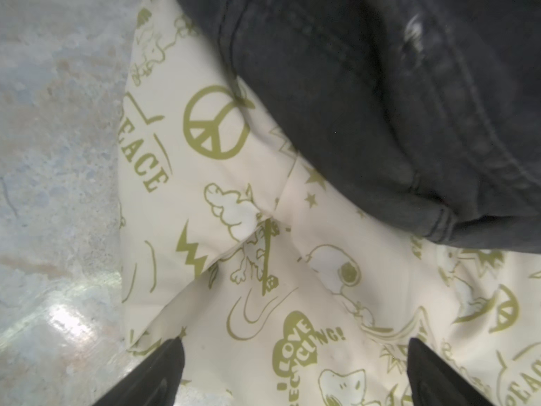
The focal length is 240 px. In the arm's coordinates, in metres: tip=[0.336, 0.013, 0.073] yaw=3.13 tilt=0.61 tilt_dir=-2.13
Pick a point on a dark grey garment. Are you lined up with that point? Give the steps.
Dark grey garment: at (458, 110)
Where the gripper would land, going straight down: (264, 313)
Error right in the picture ≈ 0.053 m
Error up in the picture ≈ 0.086 m
Picture right, in the arm's axes = (cos(yaw), sin(yaw)) = (cos(3.13), sin(3.13)) = (-1.000, 0.012)
Picture up, in the arm's axes = (-sin(yaw), cos(yaw)) = (-0.012, -1.000)
Move = error right × picture right + error up × picture up = 0.053 × (-1.000, 0.012) + 0.086 × (-0.012, -1.000) = (-0.054, -0.085) m
Goal = tip + move = (0.336, 0.013) + (-0.054, -0.085) = (0.282, -0.072) m
Length of the move = √((-0.054)² + (-0.085)²) = 0.101 m
Lined up (within 0.02 m)? 0.101 ≥ 0.02, so no
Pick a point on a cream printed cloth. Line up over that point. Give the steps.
Cream printed cloth: at (227, 233)
Where the gripper would land, going straight down: (264, 313)
Error right in the picture ≈ -0.024 m
Error up in the picture ≈ 0.044 m
Picture right, in the arm's axes = (cos(yaw), sin(yaw)) = (cos(3.13), sin(3.13)) = (-1.000, 0.012)
Picture up, in the arm's axes = (-sin(yaw), cos(yaw)) = (-0.012, -1.000)
Move = error right × picture right + error up × picture up = -0.024 × (-1.000, 0.012) + 0.044 × (-0.012, -1.000) = (0.023, -0.044) m
Goal = tip + move = (0.336, 0.013) + (0.023, -0.044) = (0.359, -0.031) m
Length of the move = √(0.023² + (-0.044)²) = 0.050 m
Already lined up (within 0.02 m)? 0.050 ≥ 0.02, so no
